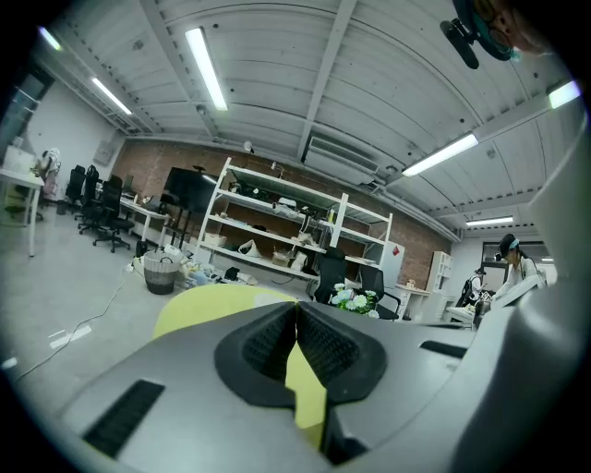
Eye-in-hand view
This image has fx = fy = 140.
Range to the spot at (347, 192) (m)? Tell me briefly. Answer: The depth at the spot at (347, 192) is 3.18 meters.
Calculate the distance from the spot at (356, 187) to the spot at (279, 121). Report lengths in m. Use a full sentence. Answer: As the crow flies, the spot at (356, 187) to the spot at (279, 121) is 2.21 meters.
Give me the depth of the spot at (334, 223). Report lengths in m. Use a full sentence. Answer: The camera sees the spot at (334, 223) at a depth of 2.67 meters.
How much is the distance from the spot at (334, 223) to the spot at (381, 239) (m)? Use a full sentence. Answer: The spot at (334, 223) and the spot at (381, 239) sit about 1.23 meters from each other.
